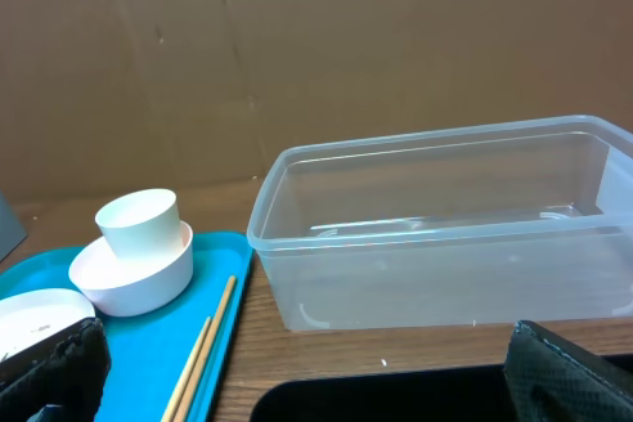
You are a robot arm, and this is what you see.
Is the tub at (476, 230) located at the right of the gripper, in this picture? yes
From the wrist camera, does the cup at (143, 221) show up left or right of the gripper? left
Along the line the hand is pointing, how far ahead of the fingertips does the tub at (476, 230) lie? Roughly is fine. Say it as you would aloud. sixteen centimetres
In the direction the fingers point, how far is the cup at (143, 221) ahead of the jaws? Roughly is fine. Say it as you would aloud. twenty-five centimetres
